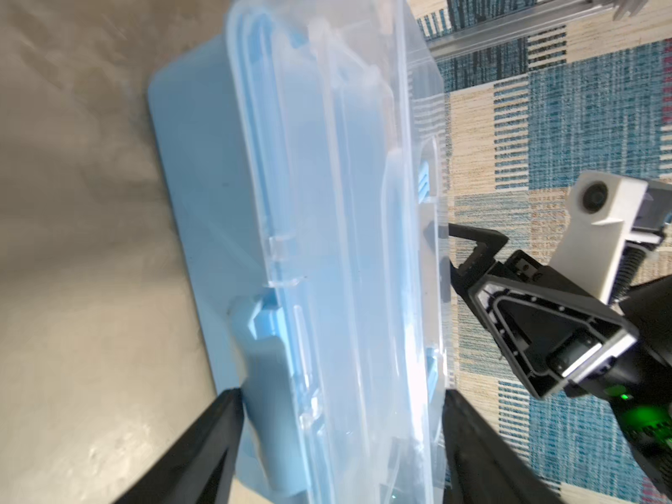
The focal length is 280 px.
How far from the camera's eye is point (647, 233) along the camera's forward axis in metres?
0.185

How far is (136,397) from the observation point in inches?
5.62

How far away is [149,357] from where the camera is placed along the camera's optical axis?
0.483 feet

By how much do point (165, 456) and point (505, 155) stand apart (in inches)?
27.33

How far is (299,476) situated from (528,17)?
0.744 metres

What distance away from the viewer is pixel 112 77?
13.1 cm

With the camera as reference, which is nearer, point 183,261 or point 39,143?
point 39,143

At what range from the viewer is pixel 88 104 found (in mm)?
123

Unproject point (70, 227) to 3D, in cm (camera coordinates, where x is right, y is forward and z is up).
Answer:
(-11.0, 11.9, 1.0)

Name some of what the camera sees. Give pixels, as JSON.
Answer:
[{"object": "blue latch", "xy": [258, 349]}]

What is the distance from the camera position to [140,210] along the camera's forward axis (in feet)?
0.468

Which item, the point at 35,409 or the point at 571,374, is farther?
the point at 571,374

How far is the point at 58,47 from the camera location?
0.114 metres

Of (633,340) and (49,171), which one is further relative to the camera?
(633,340)

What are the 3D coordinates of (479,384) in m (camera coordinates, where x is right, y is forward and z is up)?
(0.345, 0.682, -0.297)

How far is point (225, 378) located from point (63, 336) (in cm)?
7.9

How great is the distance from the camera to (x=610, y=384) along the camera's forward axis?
22.8cm

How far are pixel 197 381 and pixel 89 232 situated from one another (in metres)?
0.096
